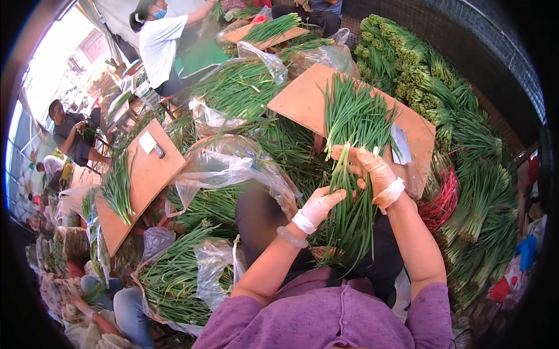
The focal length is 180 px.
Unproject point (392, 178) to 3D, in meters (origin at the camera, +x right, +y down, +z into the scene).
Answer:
(0.194, 0.015, 0.265)

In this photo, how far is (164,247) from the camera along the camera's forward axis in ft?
1.95

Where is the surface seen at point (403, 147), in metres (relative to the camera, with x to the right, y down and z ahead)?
(0.451, -0.081, 0.533)

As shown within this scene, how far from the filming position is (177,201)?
2.460 feet

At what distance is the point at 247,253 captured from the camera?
491 millimetres

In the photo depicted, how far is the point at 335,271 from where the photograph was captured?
37.3 cm

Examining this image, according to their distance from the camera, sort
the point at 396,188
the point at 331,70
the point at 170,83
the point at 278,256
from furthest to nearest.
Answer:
the point at 170,83 > the point at 331,70 > the point at 278,256 > the point at 396,188

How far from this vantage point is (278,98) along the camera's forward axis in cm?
69.6

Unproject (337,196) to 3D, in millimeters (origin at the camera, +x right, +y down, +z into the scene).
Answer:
(112, 53, 333)

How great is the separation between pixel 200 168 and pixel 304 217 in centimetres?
54.3

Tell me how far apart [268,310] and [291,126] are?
2.765ft

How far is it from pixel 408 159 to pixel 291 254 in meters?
0.51

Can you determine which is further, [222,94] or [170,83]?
[170,83]

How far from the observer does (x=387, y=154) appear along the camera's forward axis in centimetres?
54.0

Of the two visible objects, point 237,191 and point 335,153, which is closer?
point 335,153

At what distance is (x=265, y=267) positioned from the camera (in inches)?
12.46

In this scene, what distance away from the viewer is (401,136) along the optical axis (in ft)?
1.82

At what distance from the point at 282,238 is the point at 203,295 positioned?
1.332 feet

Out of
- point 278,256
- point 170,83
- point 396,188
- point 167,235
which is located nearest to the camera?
point 396,188

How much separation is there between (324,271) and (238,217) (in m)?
0.30

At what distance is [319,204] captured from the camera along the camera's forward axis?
335 mm

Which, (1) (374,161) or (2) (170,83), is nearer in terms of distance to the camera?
(1) (374,161)

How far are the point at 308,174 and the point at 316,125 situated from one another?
0.882ft
